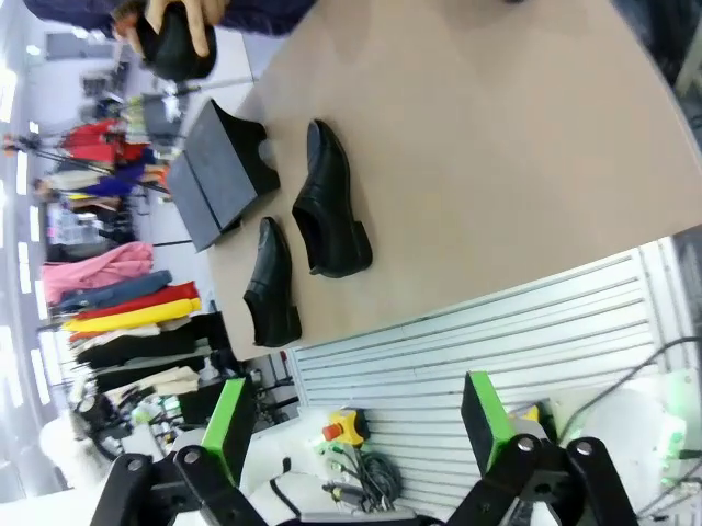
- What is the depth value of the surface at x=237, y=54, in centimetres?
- ~268.4 centimetres
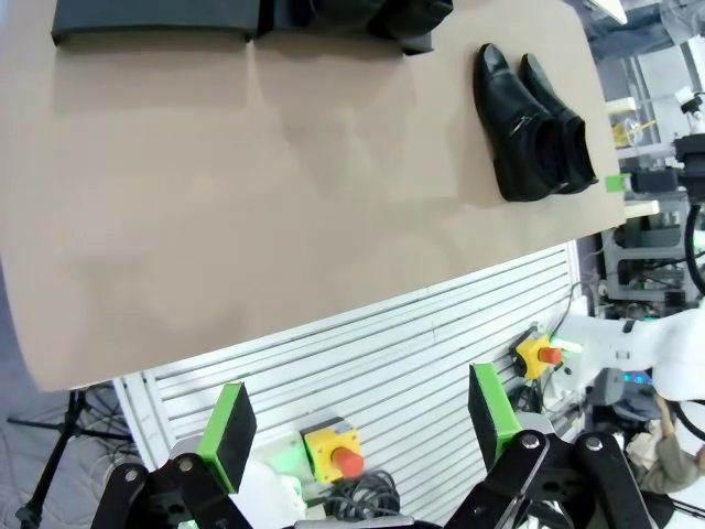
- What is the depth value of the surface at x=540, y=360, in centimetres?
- ~77.5 centimetres
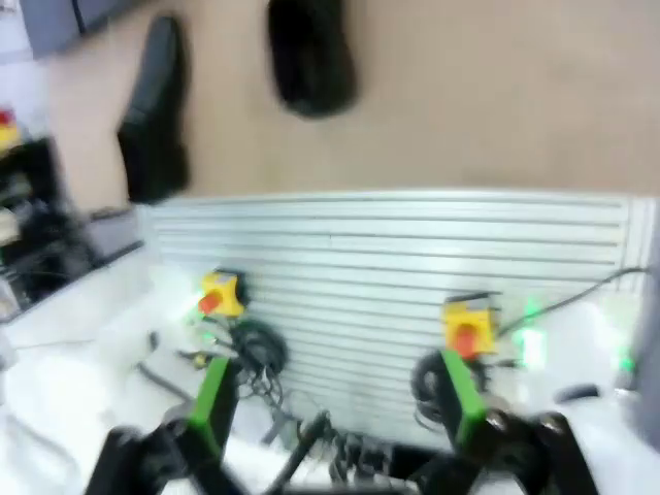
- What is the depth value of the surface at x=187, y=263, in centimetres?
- ~84.0 centimetres
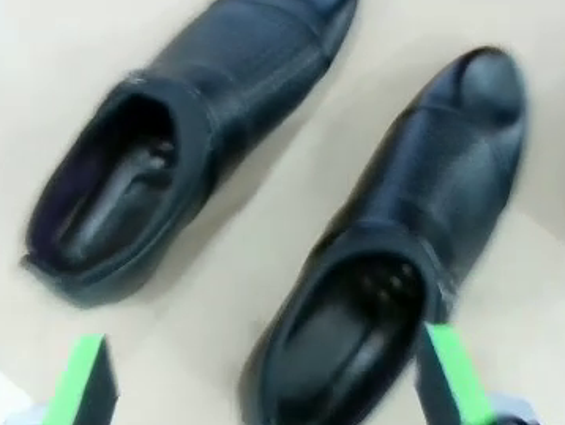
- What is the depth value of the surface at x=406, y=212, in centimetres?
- ~27.4 centimetres
